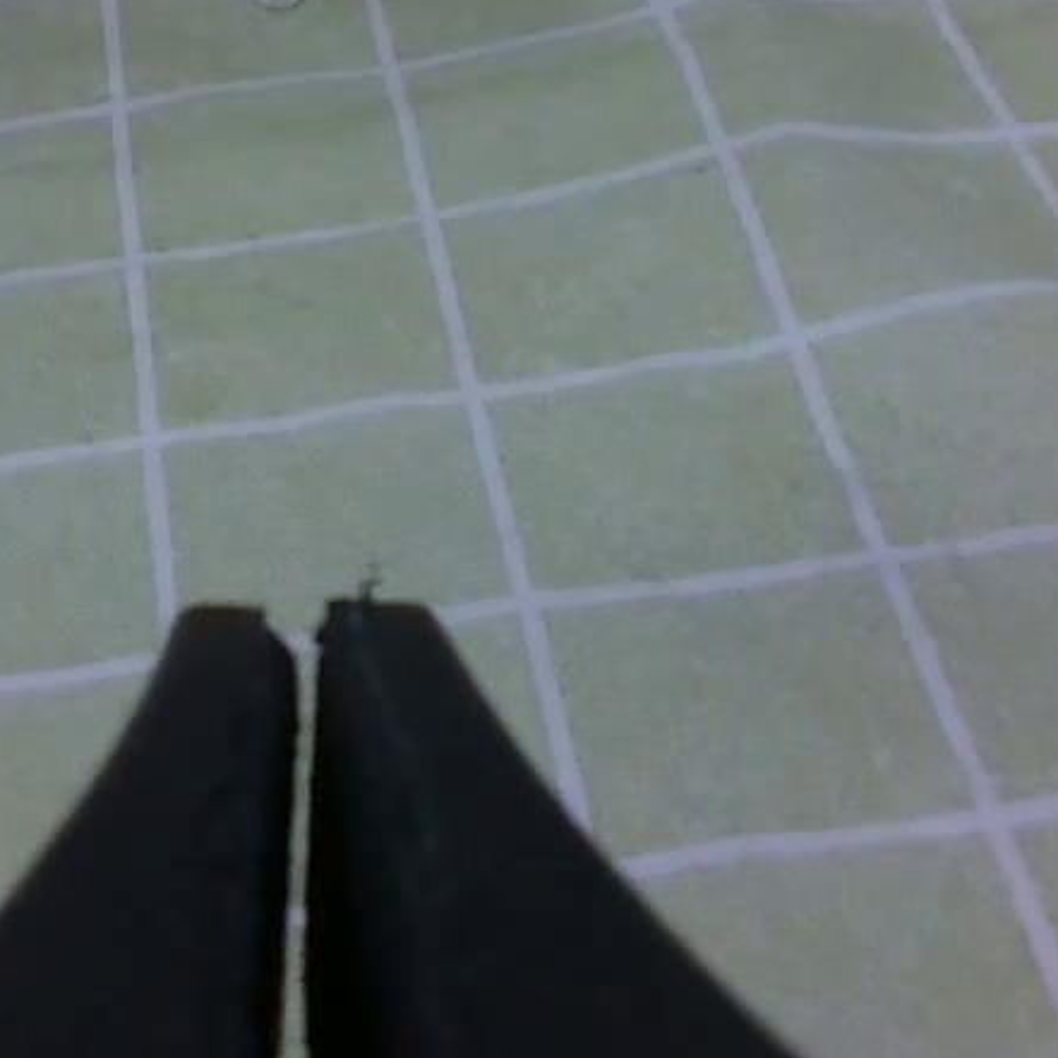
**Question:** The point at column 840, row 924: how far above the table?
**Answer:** around 0mm

